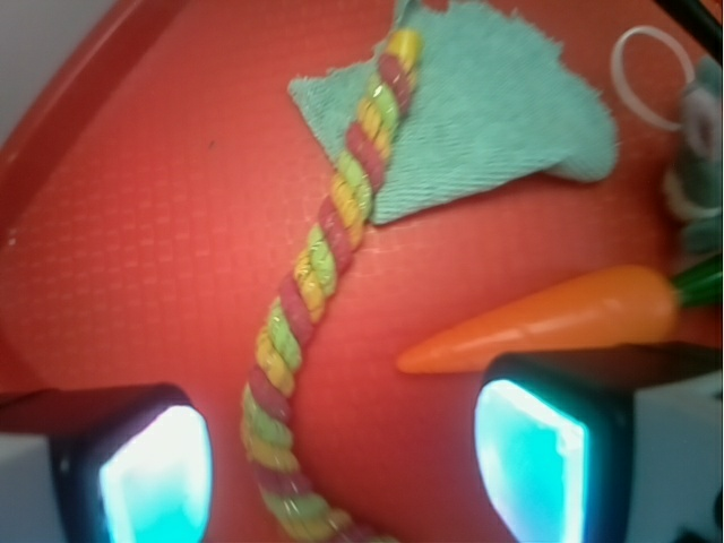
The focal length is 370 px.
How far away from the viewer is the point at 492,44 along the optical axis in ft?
0.47

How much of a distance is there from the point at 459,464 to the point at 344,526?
4.8 centimetres

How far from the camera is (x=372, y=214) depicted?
5.51 inches

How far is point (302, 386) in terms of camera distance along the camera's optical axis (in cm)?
14.4

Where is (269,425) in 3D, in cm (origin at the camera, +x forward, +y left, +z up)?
(13.1, 2.6, -5.3)

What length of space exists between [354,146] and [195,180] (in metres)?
0.07

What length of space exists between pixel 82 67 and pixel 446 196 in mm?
164

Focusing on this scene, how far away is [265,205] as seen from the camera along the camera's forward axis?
0.15 metres

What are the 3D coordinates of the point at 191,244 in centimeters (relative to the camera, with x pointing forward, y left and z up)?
(15.2, 6.2, 1.3)

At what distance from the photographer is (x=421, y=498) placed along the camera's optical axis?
0.14m

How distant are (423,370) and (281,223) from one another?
0.08 m

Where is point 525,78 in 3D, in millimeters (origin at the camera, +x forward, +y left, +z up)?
(139, -70, 77)

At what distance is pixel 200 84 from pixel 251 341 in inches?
4.39

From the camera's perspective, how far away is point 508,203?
0.473ft

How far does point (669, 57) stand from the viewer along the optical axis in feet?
0.47

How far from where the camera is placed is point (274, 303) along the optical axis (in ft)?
0.45

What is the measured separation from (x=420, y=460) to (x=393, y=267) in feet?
0.24

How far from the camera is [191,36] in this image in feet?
0.52
